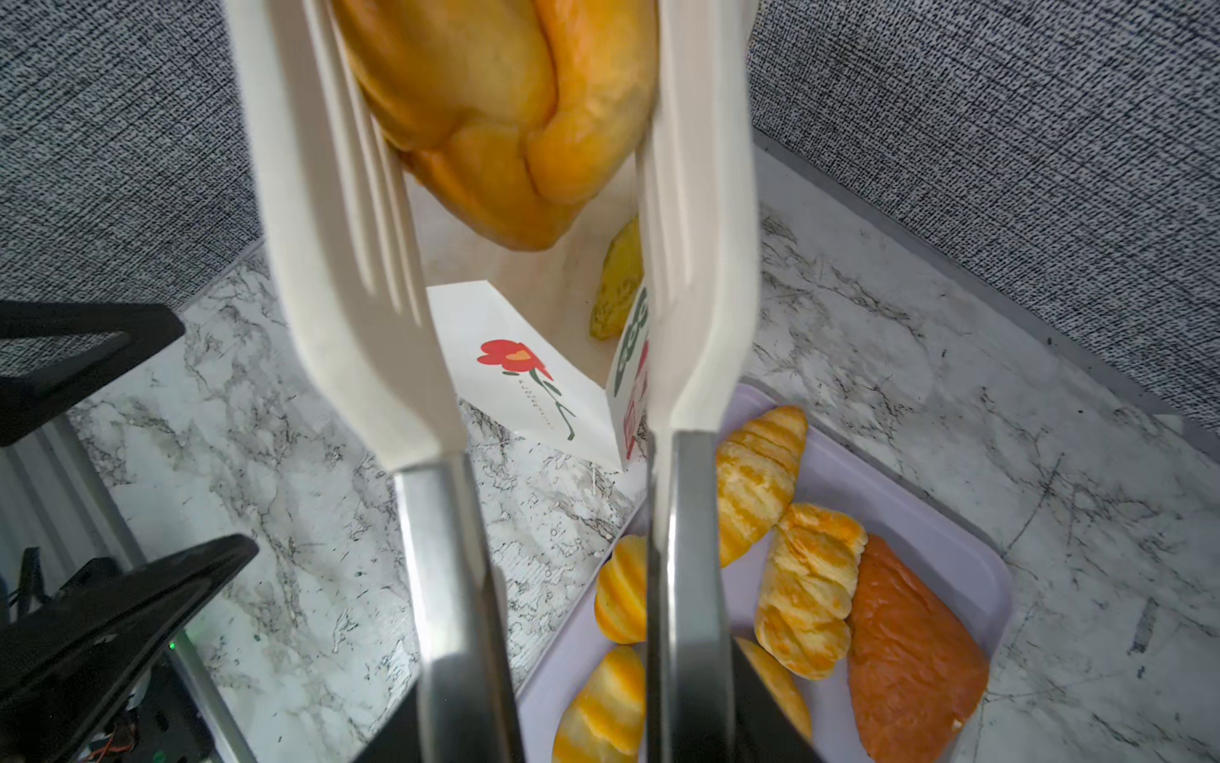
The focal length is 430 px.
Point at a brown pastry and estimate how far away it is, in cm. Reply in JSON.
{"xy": [917, 663], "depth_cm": 28.8}
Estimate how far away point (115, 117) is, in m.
0.39
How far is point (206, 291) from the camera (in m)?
0.47
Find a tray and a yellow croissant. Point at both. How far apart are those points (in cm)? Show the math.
Tray: pixel (955, 563), depth ≈ 34.0 cm
Yellow croissant: pixel (760, 454), depth ≈ 33.3 cm
Gap across the image ≈ 17.9 cm
Depth gap = 34.0 - 33.3 = 0.7 cm
Straight-line distance = sqrt(gap across the image^2 + depth gap^2) = sqrt(17.9^2 + 0.7^2) = 17.9 cm
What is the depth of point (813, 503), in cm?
36.0
